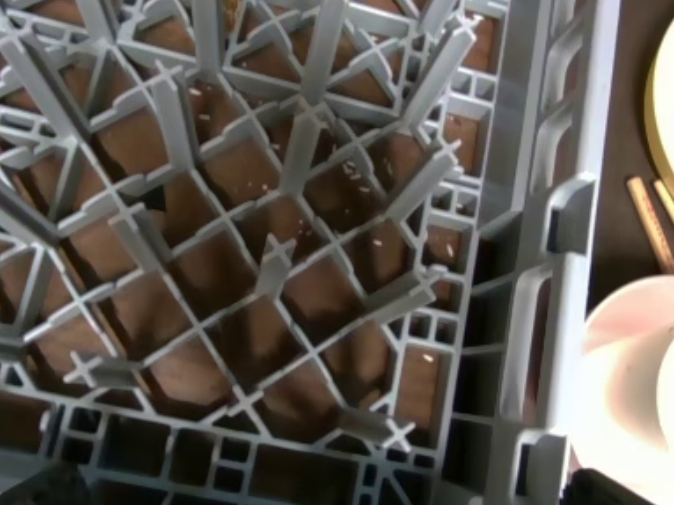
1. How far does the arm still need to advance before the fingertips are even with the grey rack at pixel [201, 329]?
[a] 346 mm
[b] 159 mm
[b]
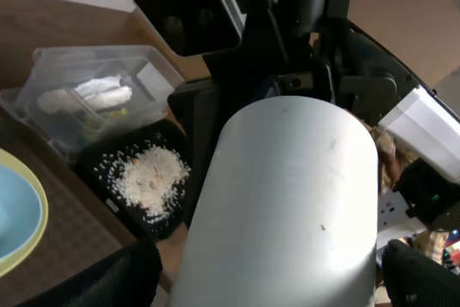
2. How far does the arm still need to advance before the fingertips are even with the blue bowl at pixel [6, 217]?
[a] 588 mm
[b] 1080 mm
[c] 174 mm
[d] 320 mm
[c]
